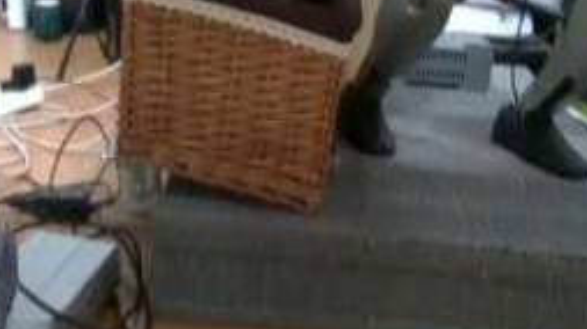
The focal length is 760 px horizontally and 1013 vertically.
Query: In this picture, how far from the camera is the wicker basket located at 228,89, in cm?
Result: 100.3 centimetres
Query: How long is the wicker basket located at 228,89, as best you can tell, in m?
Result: 0.288 metres
